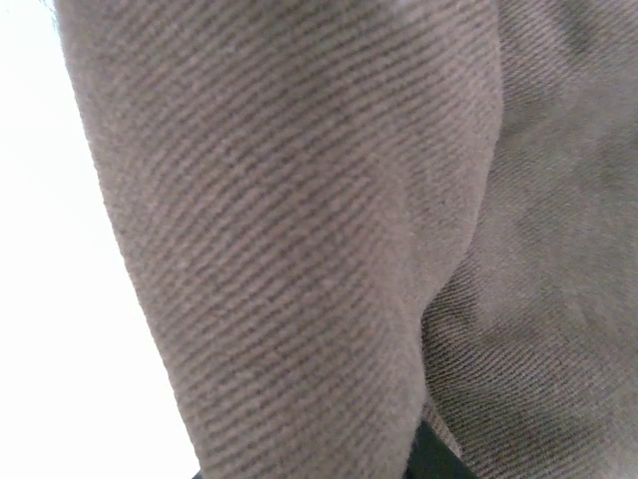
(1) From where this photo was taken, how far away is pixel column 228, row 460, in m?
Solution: 0.054
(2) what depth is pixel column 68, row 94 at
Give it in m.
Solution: 0.097
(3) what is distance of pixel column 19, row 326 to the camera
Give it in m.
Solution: 0.101
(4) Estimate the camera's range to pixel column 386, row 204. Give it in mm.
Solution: 59
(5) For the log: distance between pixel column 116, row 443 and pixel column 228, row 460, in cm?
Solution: 7.2
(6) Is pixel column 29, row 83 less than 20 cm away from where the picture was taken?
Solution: yes
